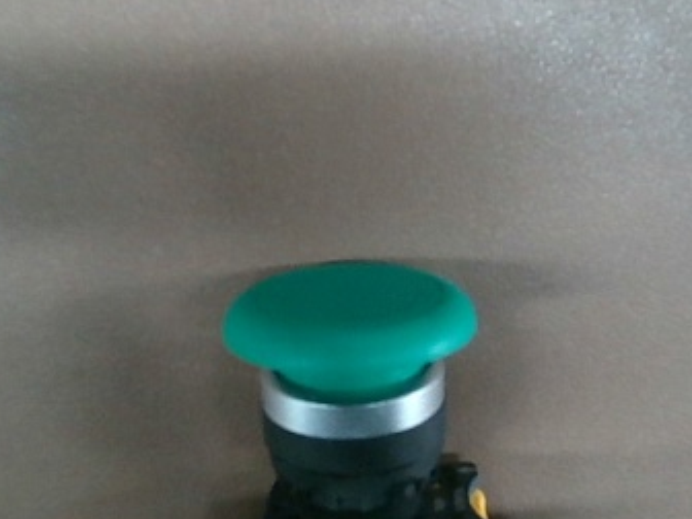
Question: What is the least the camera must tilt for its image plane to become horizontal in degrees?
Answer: 13°

